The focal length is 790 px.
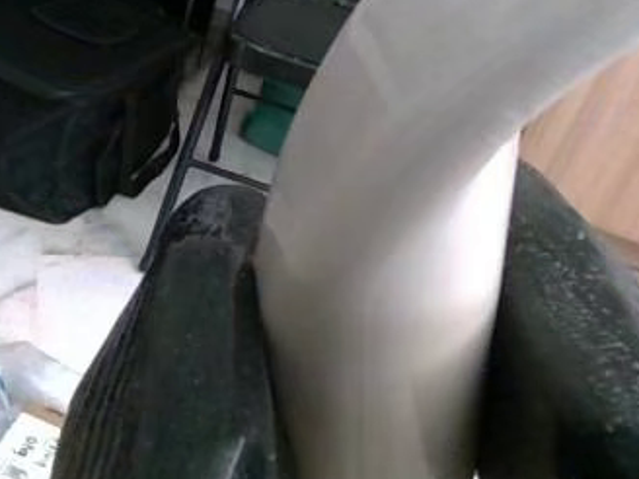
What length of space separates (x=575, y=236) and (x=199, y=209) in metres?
0.037

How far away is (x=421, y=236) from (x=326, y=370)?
1.4 cm

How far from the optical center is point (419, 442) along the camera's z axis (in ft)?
0.226

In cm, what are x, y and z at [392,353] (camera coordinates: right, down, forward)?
(0.6, 0.9, 6.3)

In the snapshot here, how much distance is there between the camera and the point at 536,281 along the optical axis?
0.067 meters

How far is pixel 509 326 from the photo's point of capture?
0.217ft

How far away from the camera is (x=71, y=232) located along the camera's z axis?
1.208m

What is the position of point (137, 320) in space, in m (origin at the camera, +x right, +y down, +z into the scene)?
(-0.015, 0.007, 0.062)

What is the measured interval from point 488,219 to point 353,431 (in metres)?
0.022

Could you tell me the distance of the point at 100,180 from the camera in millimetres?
1236

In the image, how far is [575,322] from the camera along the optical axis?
63 millimetres

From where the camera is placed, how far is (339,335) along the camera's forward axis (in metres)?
0.064

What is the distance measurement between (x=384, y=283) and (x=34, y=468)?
2.808 feet

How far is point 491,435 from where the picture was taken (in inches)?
2.66

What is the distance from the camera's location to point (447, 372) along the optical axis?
0.065 meters

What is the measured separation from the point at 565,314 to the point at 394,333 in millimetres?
14

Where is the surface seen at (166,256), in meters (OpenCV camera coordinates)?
(-0.014, 0.002, 0.071)
